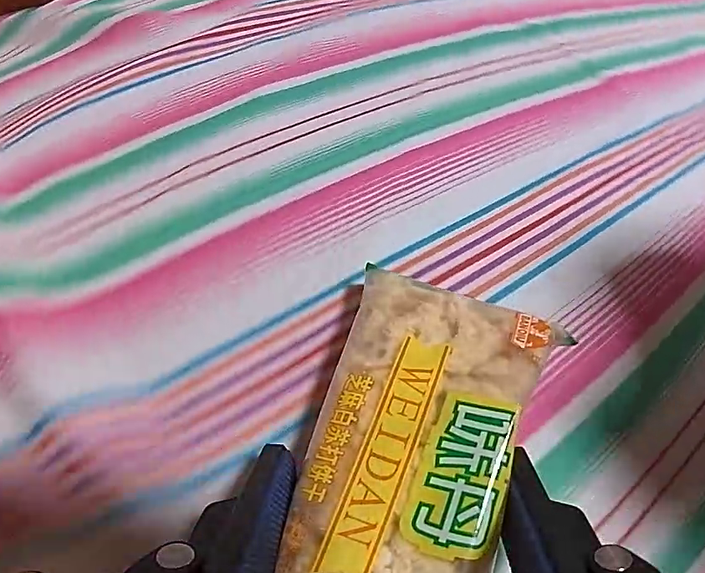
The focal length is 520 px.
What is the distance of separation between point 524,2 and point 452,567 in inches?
12.94

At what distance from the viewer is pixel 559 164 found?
19.4cm

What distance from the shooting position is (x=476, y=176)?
7.33 inches

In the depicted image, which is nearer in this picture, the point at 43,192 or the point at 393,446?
the point at 393,446

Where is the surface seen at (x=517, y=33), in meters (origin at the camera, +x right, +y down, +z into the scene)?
(0.092, -0.148, 0.261)

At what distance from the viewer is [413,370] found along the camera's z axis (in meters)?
0.116

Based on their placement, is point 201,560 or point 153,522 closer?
point 201,560

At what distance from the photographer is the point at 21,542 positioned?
10.4cm

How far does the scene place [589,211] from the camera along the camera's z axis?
0.179 metres

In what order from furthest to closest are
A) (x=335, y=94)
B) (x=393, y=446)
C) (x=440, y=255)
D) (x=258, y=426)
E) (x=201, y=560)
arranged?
(x=335, y=94)
(x=440, y=255)
(x=258, y=426)
(x=393, y=446)
(x=201, y=560)

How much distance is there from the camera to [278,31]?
0.794 ft

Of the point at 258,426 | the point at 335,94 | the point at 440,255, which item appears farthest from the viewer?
the point at 335,94

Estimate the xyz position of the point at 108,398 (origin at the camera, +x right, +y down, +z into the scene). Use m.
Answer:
(-0.068, 0.030, 0.128)

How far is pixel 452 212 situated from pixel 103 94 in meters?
0.169

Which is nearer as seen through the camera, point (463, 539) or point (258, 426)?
point (463, 539)

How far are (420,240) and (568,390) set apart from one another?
67 mm

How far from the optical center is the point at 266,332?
0.145 meters

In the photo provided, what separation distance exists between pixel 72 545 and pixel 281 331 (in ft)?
0.276

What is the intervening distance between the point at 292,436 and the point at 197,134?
0.422ft

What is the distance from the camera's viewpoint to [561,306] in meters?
0.153

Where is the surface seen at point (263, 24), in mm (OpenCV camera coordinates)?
(-49, -139, 246)

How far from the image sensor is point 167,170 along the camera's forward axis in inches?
7.19
